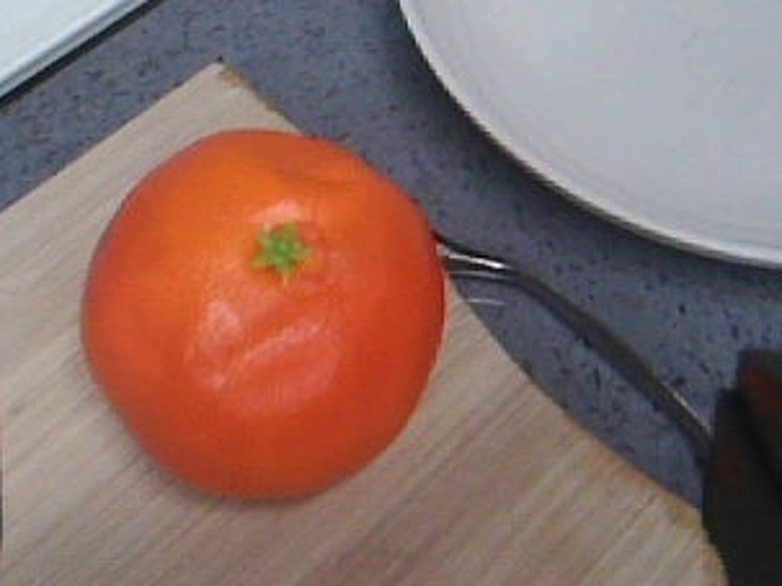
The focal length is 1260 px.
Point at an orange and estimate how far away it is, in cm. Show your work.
Position in the image: (261, 300)
Edges: (166, 465), (361, 161)
Span in the image = sqrt((361 - 166)^2 + (465 - 161)^2) = 361 px
Real span: about 6.9 cm
Depth = focal length * real span / span in the image = 1260 * 6.9 / 361 = 24.1 cm
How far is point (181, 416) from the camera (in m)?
0.233
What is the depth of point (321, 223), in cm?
23.5
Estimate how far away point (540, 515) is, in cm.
26.0
